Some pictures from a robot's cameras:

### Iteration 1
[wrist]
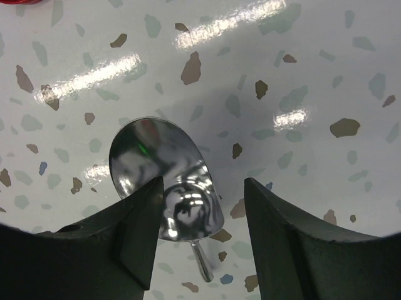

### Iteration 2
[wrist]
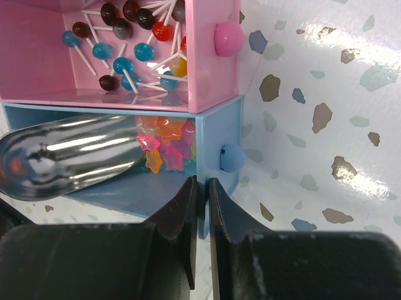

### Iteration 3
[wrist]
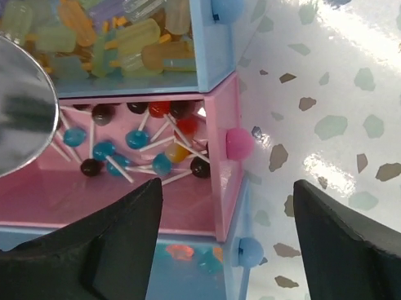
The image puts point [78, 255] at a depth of 7.2 cm.
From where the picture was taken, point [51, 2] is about 20.5 cm away.
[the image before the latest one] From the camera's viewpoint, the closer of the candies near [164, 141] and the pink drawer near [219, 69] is the pink drawer.
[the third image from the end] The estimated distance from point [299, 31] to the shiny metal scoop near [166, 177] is 12.0 cm.
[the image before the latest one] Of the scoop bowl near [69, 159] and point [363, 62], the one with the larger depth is the scoop bowl near [69, 159].
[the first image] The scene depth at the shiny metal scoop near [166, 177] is 13.1 cm.
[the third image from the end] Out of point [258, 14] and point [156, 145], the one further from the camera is point [258, 14].
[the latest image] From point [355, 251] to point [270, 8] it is 15.6 cm.
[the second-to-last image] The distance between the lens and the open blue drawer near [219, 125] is 14.7 cm.
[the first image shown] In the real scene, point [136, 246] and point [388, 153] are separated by 18.0 cm, point to point.
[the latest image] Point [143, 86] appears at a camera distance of 15.3 cm.
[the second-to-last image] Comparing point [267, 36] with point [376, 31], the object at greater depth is point [267, 36].
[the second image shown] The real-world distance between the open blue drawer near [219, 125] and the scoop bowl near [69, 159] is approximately 11.9 cm.
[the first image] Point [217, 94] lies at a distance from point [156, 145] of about 7.1 cm.
